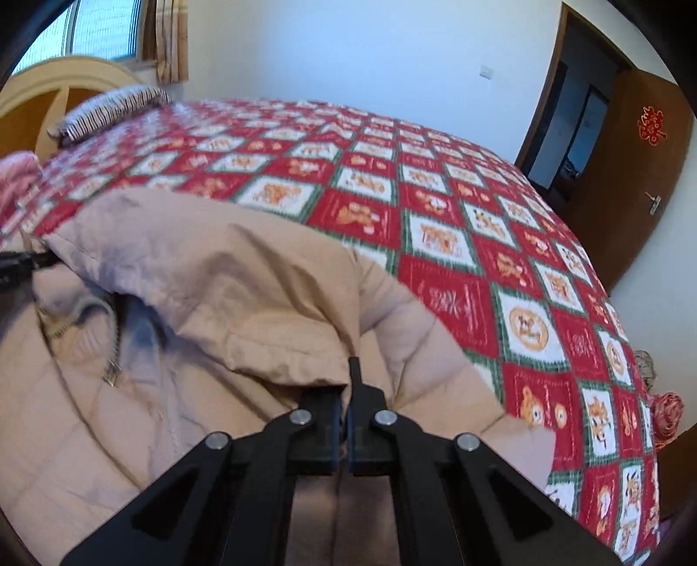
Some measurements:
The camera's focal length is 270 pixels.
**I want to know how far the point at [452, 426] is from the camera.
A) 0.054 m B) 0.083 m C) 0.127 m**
C) 0.127 m

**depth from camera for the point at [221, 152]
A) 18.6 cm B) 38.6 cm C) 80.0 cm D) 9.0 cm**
B) 38.6 cm

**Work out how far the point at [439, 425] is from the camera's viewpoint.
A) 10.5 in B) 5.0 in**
B) 5.0 in

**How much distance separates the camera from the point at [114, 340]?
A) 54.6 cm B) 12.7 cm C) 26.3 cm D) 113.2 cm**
B) 12.7 cm

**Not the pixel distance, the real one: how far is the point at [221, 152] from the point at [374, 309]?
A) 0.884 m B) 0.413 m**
B) 0.413 m

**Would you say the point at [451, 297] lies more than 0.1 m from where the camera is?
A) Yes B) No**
A) Yes

